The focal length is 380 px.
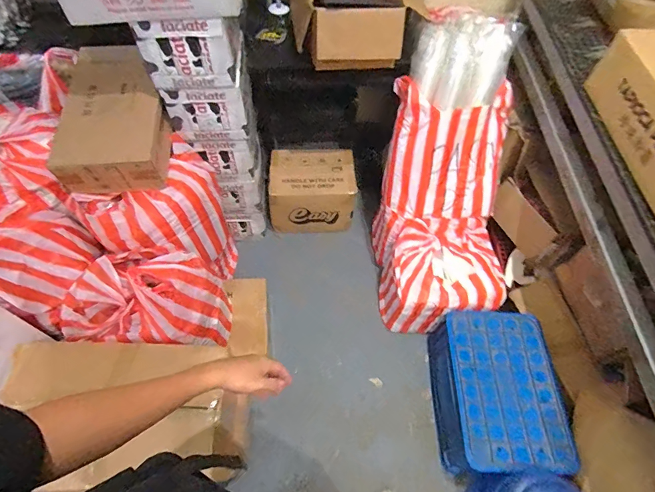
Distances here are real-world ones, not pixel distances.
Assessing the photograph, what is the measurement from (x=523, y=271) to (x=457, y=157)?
1.965ft

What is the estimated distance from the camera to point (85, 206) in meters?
1.118

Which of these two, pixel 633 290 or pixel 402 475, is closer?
pixel 633 290

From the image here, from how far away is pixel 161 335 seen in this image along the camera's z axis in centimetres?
107.7

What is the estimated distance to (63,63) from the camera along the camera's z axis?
1.199 m

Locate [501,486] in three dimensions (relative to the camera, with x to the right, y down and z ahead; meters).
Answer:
(0.512, 0.707, 1.129)

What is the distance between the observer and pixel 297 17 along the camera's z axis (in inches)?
53.40

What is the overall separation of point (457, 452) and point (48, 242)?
145.0 cm

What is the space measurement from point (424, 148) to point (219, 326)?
0.902 m

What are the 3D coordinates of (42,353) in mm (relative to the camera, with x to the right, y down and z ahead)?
(-773, 292, 1040)

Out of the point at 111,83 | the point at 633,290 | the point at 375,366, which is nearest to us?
the point at 633,290

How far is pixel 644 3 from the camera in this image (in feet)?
3.692

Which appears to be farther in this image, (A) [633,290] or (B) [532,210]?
(B) [532,210]

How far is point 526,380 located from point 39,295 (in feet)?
5.023

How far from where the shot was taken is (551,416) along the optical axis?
3.997ft

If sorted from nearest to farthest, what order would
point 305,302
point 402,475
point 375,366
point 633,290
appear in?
point 633,290 → point 402,475 → point 375,366 → point 305,302

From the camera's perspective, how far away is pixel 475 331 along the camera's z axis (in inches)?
53.25

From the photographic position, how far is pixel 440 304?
1363mm

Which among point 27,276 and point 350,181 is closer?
point 27,276

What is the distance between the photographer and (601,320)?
1273mm

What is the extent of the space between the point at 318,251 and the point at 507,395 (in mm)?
927

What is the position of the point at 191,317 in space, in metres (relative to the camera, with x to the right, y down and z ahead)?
(-0.417, 0.217, 1.173)

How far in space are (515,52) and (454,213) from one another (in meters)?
0.697
